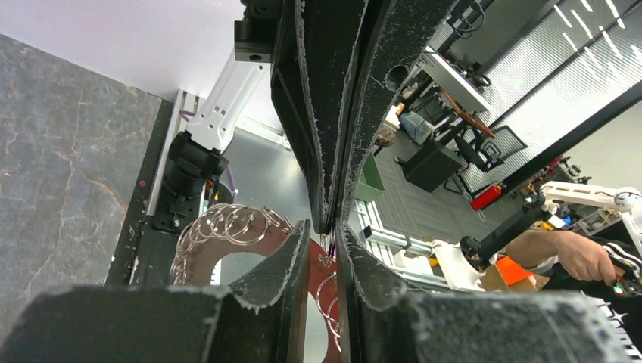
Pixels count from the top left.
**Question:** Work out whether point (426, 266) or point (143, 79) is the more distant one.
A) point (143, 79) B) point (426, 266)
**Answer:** B

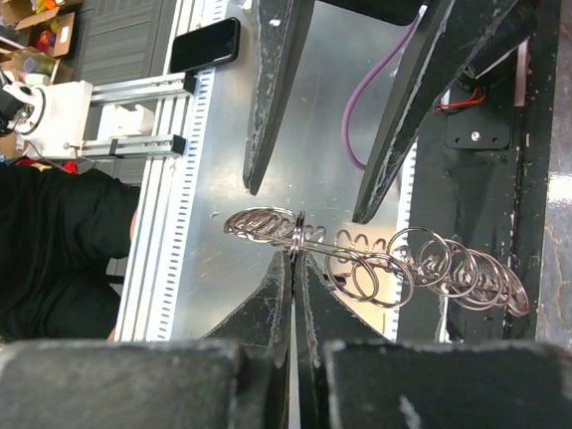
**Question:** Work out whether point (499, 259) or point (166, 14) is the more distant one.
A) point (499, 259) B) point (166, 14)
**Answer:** B

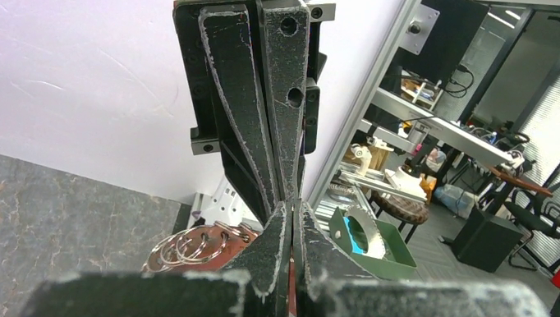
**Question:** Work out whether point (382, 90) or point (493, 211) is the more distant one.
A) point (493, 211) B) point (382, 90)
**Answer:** A

